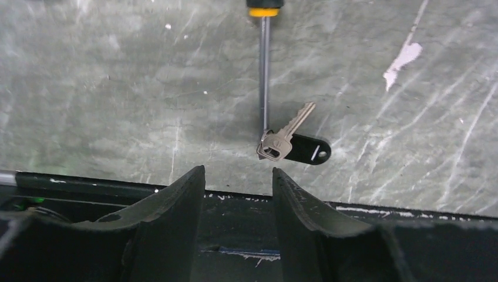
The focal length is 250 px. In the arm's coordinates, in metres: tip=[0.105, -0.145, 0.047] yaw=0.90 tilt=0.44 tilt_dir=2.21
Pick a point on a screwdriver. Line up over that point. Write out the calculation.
Screwdriver: pixel (264, 76)
Going straight down, the gripper lands at: (233, 140)
Error right in the image: about 0.020 m
Error up in the image: about 0.048 m
Image right, in the arm's axes = (cos(yaw), sin(yaw)) = (cos(0.90), sin(0.90)) = (0.622, 0.783)
Image up, in the arm's axes = (-sin(yaw), cos(yaw)) = (-0.783, 0.622)
Move = error right * image right + error up * image up = 0.020 * (0.622, 0.783) + 0.048 * (-0.783, 0.622) = (-0.025, 0.046) m
New position = tip + move = (0.105, -0.145) + (-0.025, 0.046) = (0.080, -0.099) m
Distance to move = sqrt((-0.025)^2 + 0.046^2) = 0.052 m
Lined up already (within 0.02 m)? 0.052 >= 0.02, so no
